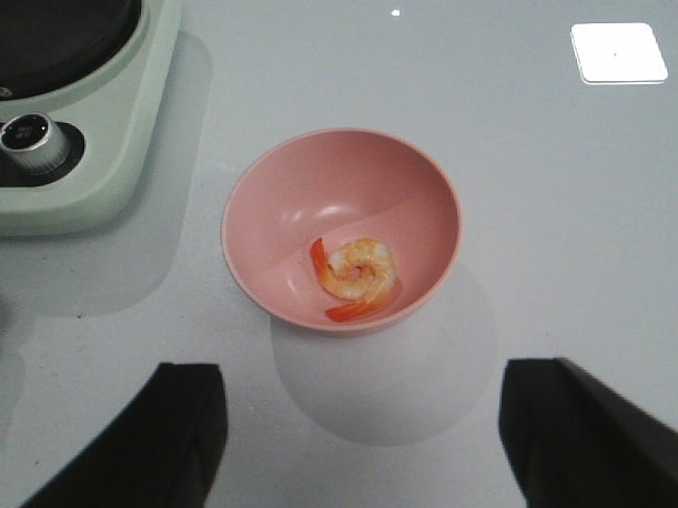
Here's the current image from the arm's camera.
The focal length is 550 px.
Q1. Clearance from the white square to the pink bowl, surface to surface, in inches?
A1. 7.4 in.

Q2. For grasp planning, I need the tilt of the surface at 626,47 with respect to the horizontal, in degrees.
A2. 0°.

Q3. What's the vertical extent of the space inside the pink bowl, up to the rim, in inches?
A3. 1.9 in.

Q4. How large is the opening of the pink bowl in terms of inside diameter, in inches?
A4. 5.0 in.

